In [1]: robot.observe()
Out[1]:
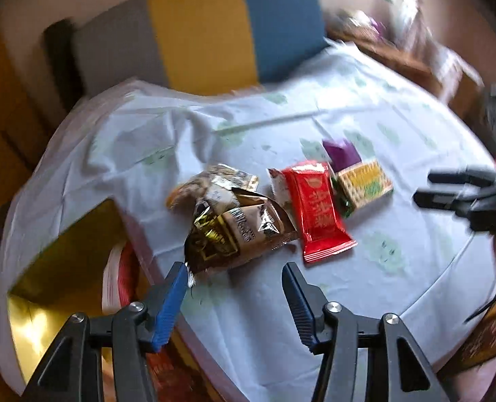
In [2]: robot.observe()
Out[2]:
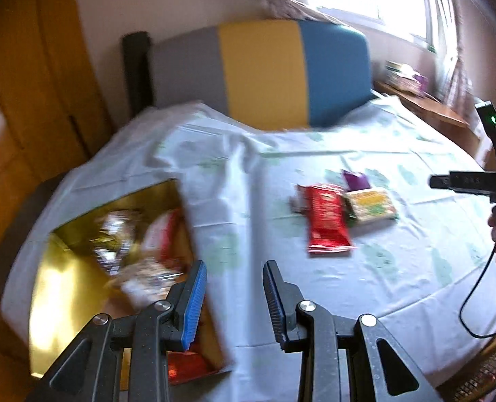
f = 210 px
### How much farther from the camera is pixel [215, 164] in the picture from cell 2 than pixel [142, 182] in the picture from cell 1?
135mm

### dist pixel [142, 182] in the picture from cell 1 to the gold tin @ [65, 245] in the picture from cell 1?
141mm

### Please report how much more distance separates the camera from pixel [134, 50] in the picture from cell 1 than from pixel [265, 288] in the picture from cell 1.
391mm

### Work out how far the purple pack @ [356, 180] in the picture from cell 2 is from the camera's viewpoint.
310mm

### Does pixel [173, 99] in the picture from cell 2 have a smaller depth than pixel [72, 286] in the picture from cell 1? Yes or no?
No

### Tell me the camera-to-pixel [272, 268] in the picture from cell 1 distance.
199mm

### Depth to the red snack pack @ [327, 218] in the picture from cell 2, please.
266mm

